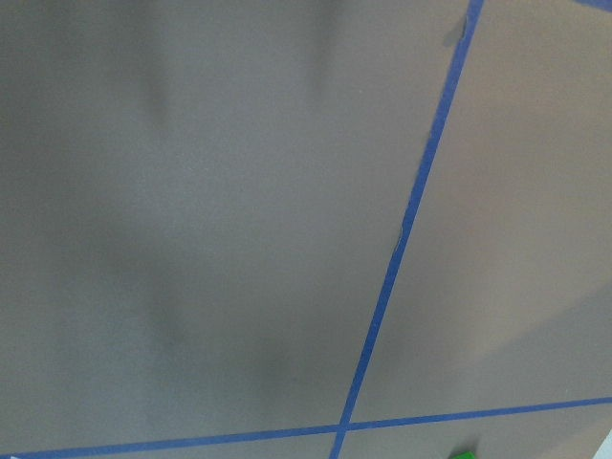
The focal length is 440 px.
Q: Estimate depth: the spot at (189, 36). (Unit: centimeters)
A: 24.5 cm
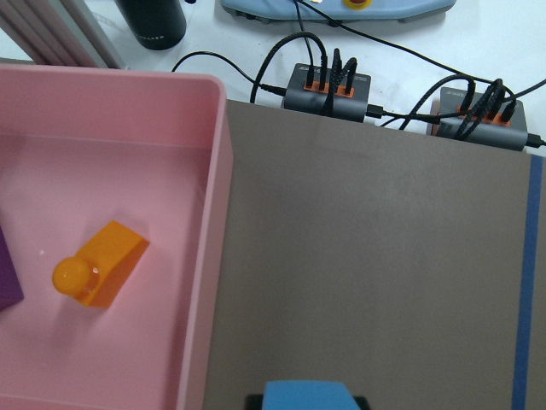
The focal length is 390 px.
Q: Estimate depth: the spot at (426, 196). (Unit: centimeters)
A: 33.9 cm
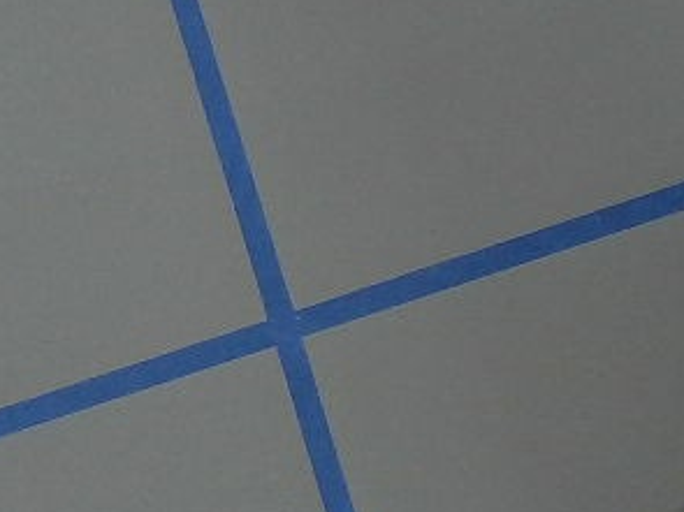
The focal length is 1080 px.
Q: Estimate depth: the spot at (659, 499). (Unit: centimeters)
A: 37.8 cm
